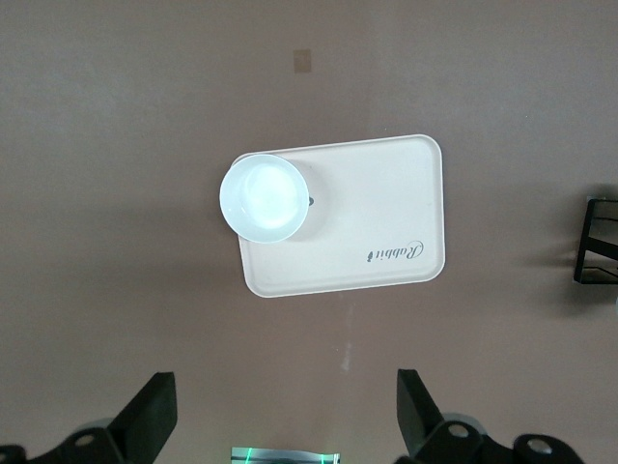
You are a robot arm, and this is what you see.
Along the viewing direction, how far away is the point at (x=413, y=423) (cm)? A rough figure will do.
12 centimeters
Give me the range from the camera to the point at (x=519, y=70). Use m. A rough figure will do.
0.51 meters
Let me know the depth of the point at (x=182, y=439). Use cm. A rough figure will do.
65 centimeters
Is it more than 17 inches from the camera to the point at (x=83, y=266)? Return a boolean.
true
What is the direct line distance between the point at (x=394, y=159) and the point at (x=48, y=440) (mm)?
747 millimeters
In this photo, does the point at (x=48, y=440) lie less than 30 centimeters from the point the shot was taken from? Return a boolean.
false
